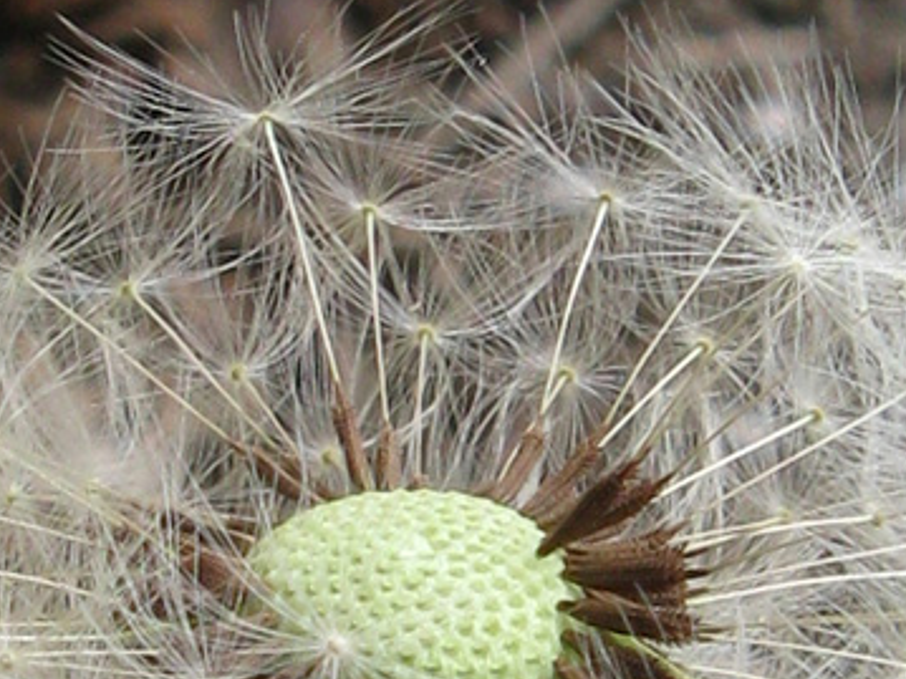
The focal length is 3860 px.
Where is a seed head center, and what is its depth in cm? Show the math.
Location: (425, 596)
Endpoints: (266, 538), (561, 647)
Size in pixels = √((561 − 266)² + (647 − 538)²) = 314 px
Physical size ≈ 1.0 cm
Distance = focal length × physical size / size in pixels = 3860 × 1.0 / 314 = 12.3 cm
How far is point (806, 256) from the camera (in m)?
0.14
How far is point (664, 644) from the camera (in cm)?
12.6
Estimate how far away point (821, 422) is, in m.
0.14
